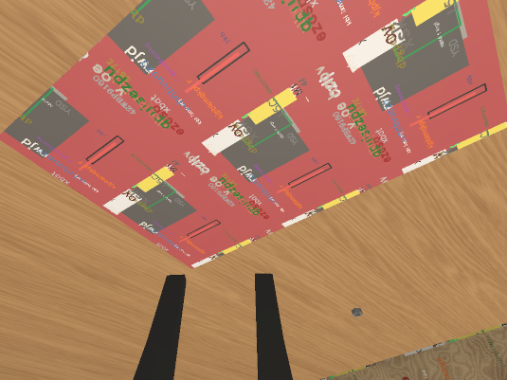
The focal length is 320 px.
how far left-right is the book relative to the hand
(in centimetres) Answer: right 2.5 cm
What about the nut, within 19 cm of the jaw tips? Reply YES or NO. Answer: NO
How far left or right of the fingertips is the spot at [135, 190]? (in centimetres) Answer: left 5.7 cm
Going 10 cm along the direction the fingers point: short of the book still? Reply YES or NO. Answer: NO
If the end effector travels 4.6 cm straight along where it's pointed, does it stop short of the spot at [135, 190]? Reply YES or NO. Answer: YES
